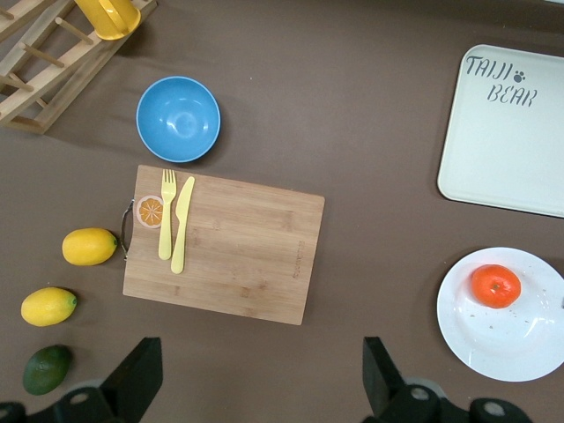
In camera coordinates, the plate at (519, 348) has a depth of 632 millimeters.
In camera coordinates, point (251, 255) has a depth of 608 millimeters.
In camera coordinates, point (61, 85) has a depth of 585 millimeters.
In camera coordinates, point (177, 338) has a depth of 634 millimeters.
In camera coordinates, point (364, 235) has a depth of 617 millimeters.
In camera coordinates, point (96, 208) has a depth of 612 millimeters.
